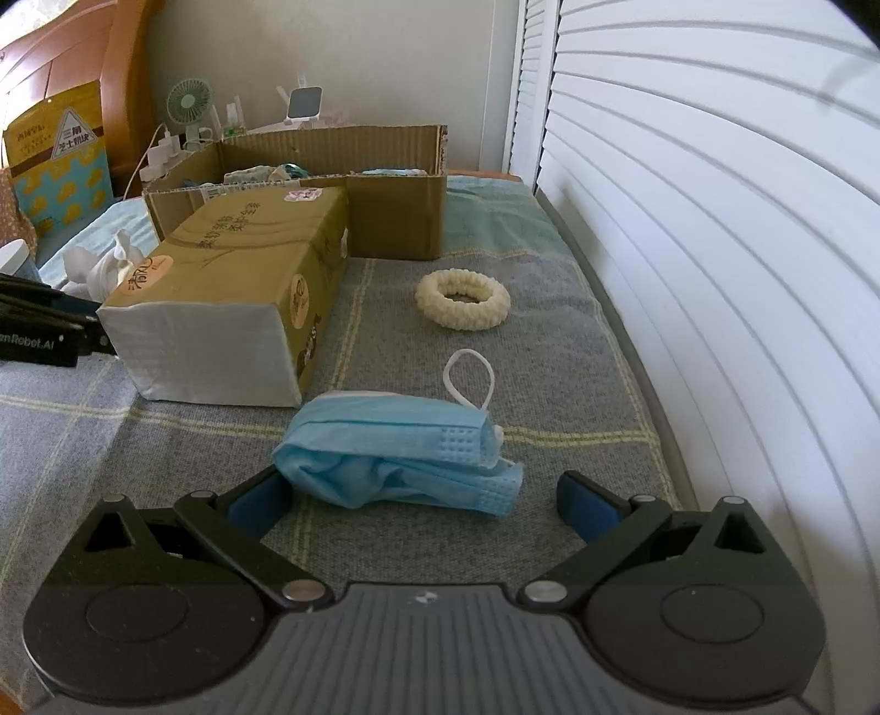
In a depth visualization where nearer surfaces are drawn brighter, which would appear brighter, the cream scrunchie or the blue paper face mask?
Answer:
The blue paper face mask.
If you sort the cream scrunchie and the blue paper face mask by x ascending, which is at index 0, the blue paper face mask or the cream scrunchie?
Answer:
The blue paper face mask.
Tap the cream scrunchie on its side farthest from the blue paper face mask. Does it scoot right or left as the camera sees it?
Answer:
Left.
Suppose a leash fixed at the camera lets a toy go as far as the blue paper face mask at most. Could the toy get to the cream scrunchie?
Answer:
No.
